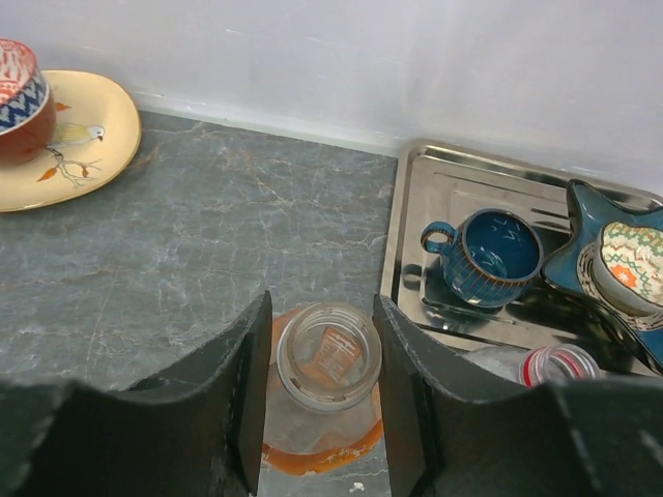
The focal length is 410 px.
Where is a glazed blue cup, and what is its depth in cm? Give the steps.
Location: (491, 254)
Edges: (445, 279), (528, 225)
Span in the image = sqrt((528 - 445)^2 + (279 - 225)^2) = 99 px
Actual span ≈ 9.2 cm
Distance = focal length * actual span / span in the image = 410 * 9.2 / 99 = 38.1 cm
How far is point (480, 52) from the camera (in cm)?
40.6
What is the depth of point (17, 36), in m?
0.454
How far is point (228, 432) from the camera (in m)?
0.074
